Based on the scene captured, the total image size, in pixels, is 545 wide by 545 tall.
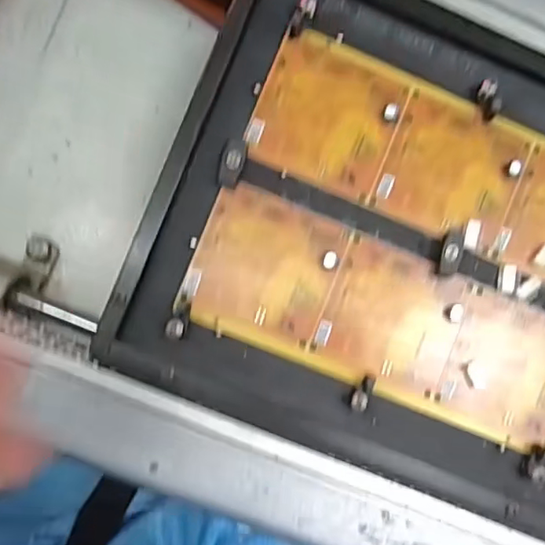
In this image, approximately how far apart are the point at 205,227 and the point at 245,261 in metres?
0.026

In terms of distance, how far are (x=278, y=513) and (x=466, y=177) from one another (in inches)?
7.94

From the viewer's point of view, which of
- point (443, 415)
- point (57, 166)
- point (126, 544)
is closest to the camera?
point (443, 415)

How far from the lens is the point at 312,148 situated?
307 mm

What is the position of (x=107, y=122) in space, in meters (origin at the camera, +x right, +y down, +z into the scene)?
(-0.112, -0.101, 0.427)

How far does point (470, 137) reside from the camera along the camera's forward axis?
1.010 ft

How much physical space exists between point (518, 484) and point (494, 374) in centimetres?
6.1

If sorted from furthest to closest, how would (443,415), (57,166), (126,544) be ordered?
(57,166), (126,544), (443,415)

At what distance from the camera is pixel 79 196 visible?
421 mm

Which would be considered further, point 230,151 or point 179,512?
point 179,512

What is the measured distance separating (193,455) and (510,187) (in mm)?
218

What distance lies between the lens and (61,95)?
1.388ft

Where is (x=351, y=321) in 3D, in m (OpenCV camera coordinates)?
(0.042, 0.026, 0.297)

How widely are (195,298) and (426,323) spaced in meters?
0.121

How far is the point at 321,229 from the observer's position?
304mm

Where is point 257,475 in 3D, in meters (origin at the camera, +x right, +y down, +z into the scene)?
(-0.008, 0.104, 0.282)

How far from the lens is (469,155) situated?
1.006ft

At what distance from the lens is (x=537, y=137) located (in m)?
0.308

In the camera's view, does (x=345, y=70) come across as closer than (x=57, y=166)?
Yes

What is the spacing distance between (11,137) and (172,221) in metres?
0.178

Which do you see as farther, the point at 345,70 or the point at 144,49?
the point at 144,49

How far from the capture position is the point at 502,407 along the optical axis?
289 mm

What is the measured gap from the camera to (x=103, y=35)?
0.428 meters
